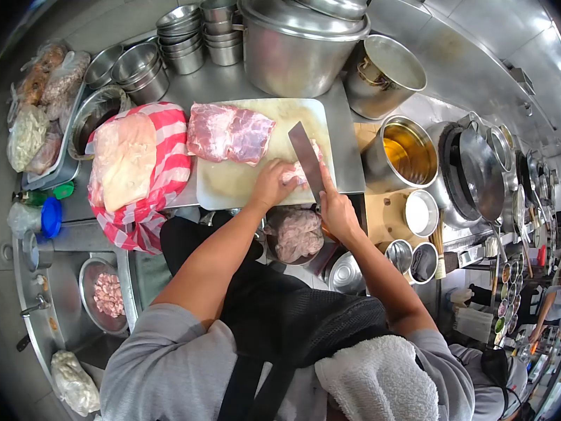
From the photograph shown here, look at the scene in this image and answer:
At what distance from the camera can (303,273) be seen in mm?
1431

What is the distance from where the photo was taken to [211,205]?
565 millimetres

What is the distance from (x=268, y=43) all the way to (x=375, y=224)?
26.43 inches

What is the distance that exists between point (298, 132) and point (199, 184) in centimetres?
30.6

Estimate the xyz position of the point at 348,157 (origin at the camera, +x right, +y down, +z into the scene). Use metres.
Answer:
(0.223, -0.173, 0.671)

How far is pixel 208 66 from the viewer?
688mm

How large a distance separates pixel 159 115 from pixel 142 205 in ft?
0.814

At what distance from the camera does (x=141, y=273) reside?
646 mm

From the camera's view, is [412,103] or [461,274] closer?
[412,103]

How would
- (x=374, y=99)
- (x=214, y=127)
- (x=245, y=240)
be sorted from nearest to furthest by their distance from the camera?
(x=245, y=240)
(x=214, y=127)
(x=374, y=99)

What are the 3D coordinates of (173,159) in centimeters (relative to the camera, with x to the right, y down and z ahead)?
(-29.5, -13.9, 53.5)

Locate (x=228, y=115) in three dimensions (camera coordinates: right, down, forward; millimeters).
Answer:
(-153, -272, 569)

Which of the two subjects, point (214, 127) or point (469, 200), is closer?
point (214, 127)

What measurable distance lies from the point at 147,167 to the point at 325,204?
47.0 centimetres

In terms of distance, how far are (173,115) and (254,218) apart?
0.386m

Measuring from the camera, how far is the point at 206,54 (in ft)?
2.089

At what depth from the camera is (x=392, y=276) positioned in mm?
362

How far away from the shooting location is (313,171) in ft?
1.761

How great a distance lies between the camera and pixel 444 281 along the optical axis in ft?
4.314

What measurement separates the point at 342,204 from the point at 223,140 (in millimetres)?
355

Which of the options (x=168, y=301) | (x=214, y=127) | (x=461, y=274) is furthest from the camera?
(x=461, y=274)

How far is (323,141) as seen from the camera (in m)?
0.625
